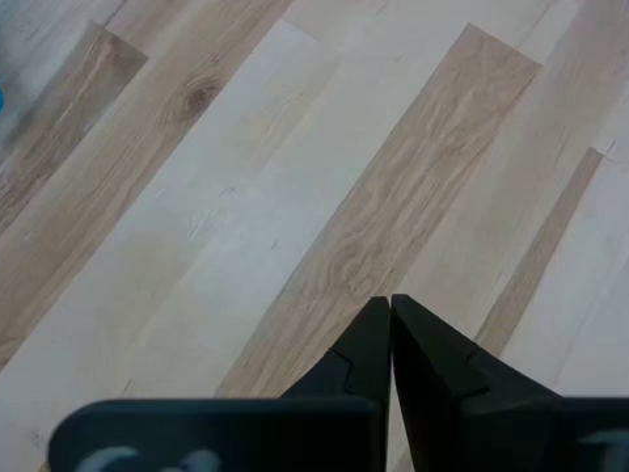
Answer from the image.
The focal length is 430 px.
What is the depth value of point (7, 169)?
About 23.1 centimetres
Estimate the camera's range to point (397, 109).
About 22.1 centimetres
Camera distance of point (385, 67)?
About 22.6 centimetres
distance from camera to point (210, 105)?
About 23.0 centimetres
